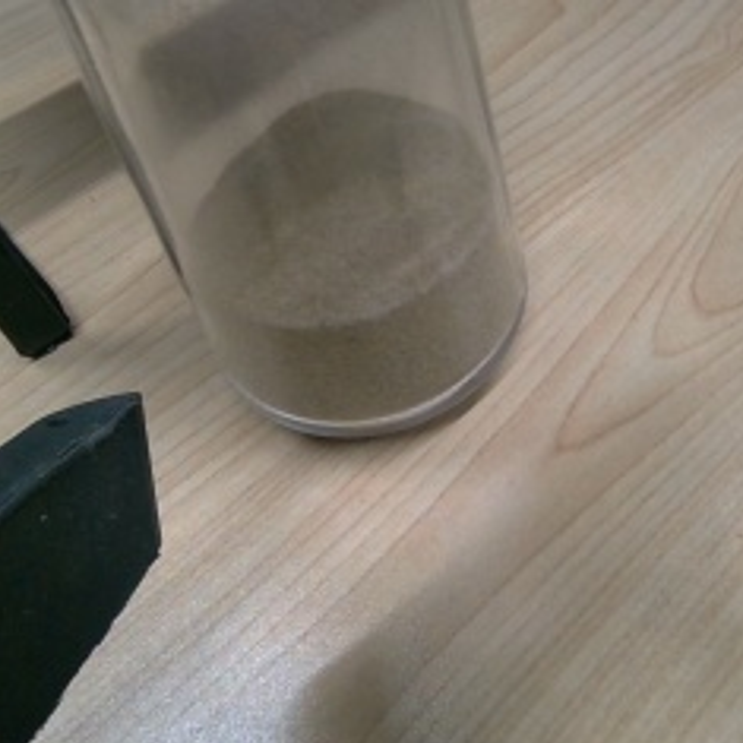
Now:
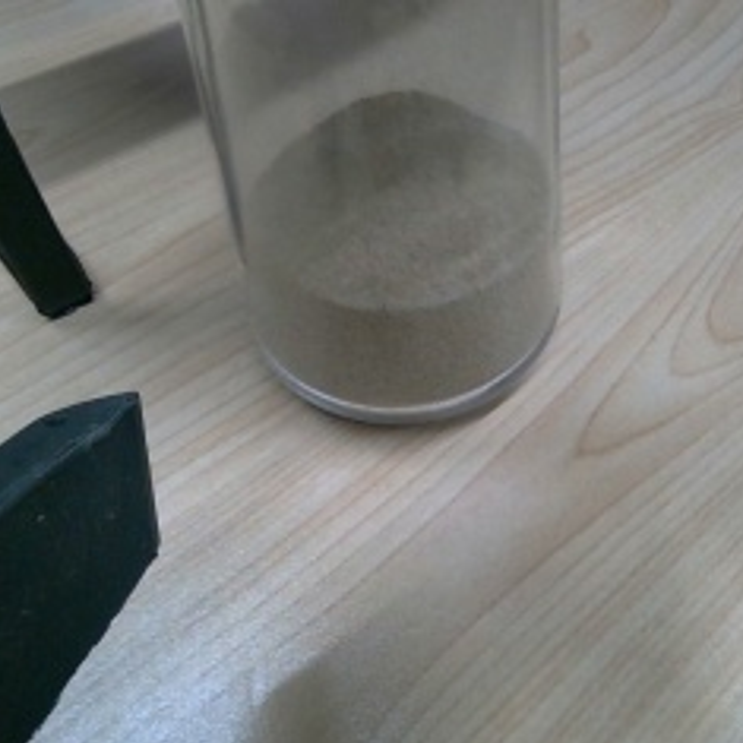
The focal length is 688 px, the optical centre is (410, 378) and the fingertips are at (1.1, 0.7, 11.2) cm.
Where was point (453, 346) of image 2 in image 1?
[405, 354]
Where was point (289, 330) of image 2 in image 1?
[239, 355]
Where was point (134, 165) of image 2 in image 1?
[111, 193]
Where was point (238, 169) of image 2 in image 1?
[164, 207]
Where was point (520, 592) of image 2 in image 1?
[498, 602]
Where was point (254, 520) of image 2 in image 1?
[228, 549]
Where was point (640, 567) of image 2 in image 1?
[623, 566]
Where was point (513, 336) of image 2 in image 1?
[470, 336]
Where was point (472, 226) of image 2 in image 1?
[413, 226]
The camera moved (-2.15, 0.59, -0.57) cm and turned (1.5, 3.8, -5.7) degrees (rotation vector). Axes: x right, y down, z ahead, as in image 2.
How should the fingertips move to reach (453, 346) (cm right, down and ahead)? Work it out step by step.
Same point in image 1: (405, 354)
Lens distortion: small
Without the rotation = (405, 354) rotated by (-1.5, -3.8, 5.7) degrees = (361, 369)
Shift in x = 361 - 453 = -92 px
Pixels from centre = 361 - 410 = -49 px
Depth = (focal length * move right - pixels from centre * move ahead) / shift = (688 * (-2.15) - (-49) * (-0.57)) / (-92) = (-1479.2 - 27.93) / (-92) = -1507.13 / (-92) = 16.4 cm
Right of the camera = (x - centre x) * depth / focal length = (453 - 410) * 16.4 / 688 = 1.0 cm
Down from the camera = (y - centre y) * depth / focal length = (346 - 378) * 16.4 / 688 = -0.8 cm
Offset = (right, down, depth) - fingertips = (1.0, -0.8, 16.4) - (1.1, 0.7, 11.2) = (-0.1, -1.5, 5.2) cm
Between the fingers? no
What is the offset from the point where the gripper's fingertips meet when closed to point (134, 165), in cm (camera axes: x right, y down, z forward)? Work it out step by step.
Same point in image 1: (111, 193)
Lens distortion: small
Without the rotation = (111, 193) rotated by (-1.5, -3.8, 5.7) degrees = (77, 175)
Shift in x = 77 - 134 = -57 px
Pixels from centre = 77 - 410 = -333 px
Depth = (focal length * move right - pixels from centre * move ahead) / shift = (688 * (-2.15) - (-333) * (-0.57)) / (-57) = (-1479.2 - 189.81) / (-57) = -1669.01 / (-57) = 29.3 cm
Right of the camera = (x - centre x) * depth / focal length = (134 - 410) * 29.3 / 688 = -11.8 cm
Down from the camera = (y - centre y) * depth / focal length = (165 - 378) * 29.3 / 688 = -9.1 cm
Offset = (right, down, depth) - fingertips = (-11.8, -9.1, 29.3) - (1.1, 0.7, 11.2) = (-12.9, -9.8, 18.1) cm
Between the fingers? no
